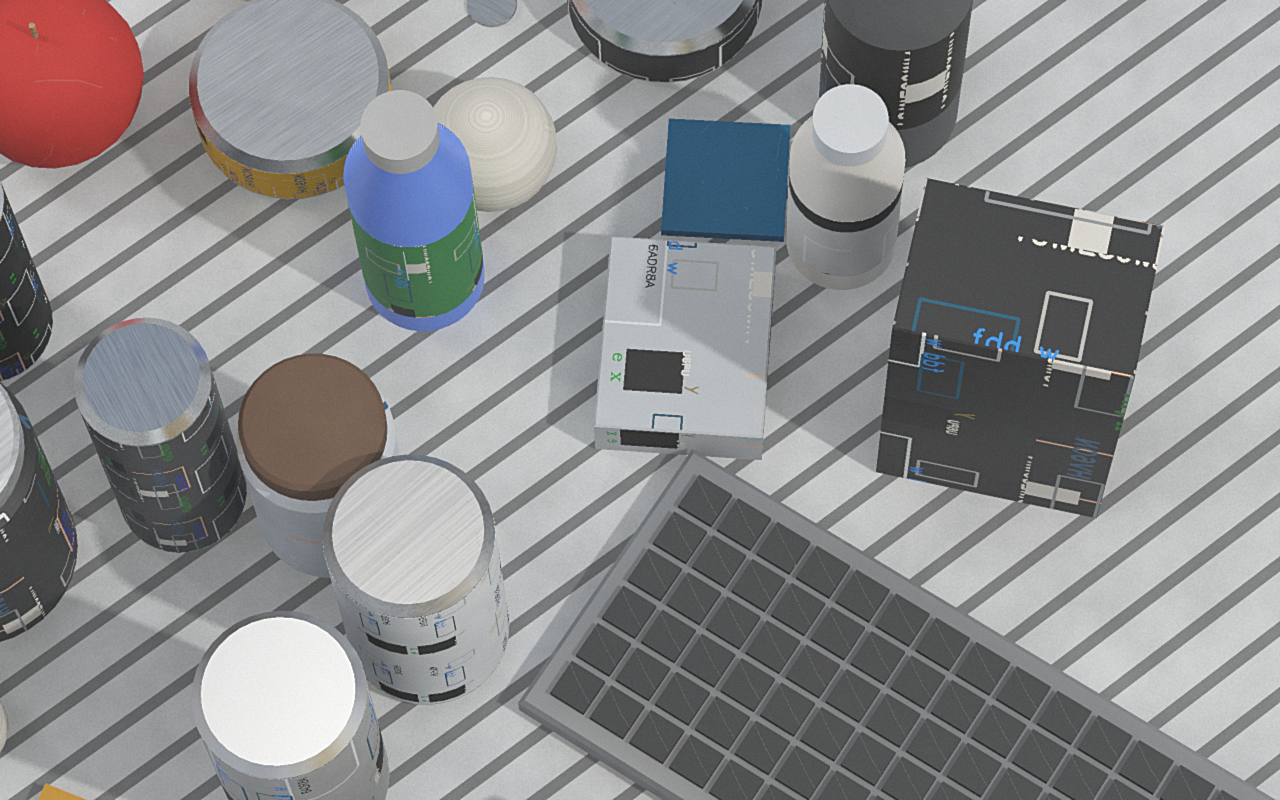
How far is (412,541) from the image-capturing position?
59.54 inches

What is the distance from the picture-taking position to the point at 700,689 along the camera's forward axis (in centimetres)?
159.9

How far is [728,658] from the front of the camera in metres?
1.603

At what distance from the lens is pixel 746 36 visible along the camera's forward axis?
1711 mm

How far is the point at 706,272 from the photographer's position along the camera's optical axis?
5.424ft

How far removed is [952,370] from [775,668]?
15.6 centimetres

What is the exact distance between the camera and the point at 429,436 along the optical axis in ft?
5.441

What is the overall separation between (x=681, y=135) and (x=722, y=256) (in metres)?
0.071

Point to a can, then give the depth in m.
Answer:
(289, 712), 1.489 m

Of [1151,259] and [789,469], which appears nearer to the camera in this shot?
[1151,259]

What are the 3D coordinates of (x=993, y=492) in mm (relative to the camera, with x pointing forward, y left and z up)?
(1639, -146, -38)

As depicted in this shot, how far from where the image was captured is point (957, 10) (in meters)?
1.579

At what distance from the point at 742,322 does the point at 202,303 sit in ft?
0.757

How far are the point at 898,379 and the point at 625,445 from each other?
0.487ft

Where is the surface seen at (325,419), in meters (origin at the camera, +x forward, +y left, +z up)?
(1.549, 0.123, -0.008)

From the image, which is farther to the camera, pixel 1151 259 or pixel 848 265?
pixel 848 265

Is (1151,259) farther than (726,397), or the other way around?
(726,397)

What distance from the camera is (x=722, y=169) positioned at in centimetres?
169.4
